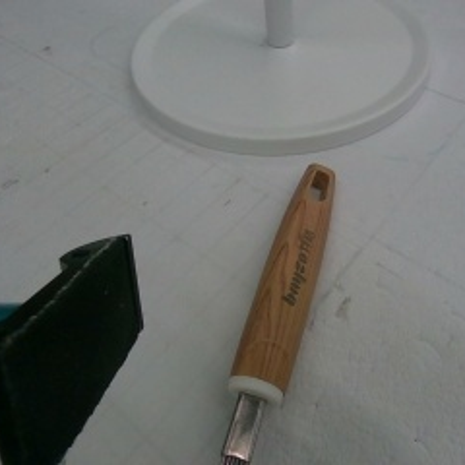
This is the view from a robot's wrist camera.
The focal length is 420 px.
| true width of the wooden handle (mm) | 22 |
